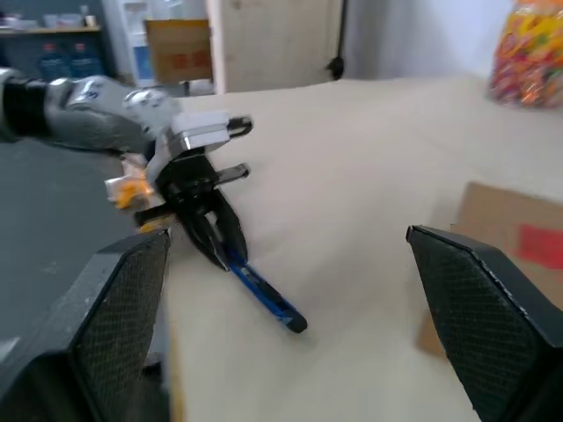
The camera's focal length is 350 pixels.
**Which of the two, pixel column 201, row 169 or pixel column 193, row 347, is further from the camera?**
Of pixel column 201, row 169 and pixel column 193, row 347, the one farther from the camera is pixel column 201, row 169.

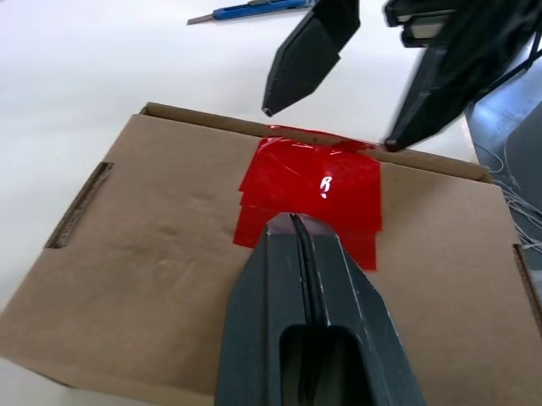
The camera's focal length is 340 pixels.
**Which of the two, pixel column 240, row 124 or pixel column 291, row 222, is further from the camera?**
Of pixel column 240, row 124 and pixel column 291, row 222, the one farther from the camera is pixel column 240, row 124.

